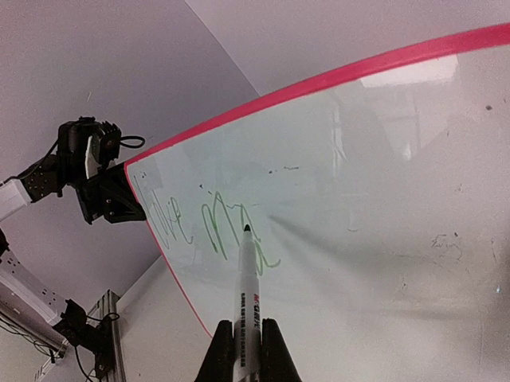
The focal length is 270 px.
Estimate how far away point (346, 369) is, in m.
0.164
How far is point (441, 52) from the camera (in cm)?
6.2
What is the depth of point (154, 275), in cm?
69.2
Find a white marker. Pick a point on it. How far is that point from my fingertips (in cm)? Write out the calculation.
Where the fingertips would meet: at (255, 329), depth ≈ 9.4 cm
White marker: at (248, 302), depth ≈ 10.3 cm
Forward = object depth − fingertip depth = 10.3 − 9.4 = 0.9 cm
Right of the fingertips ≈ -0.3 cm
Down from the fingertips ≈ -0.7 cm
Distance = √(forward² + right² + down²) = √(0.9² + (-0.3)² + (-0.7)²) = 1.2 cm
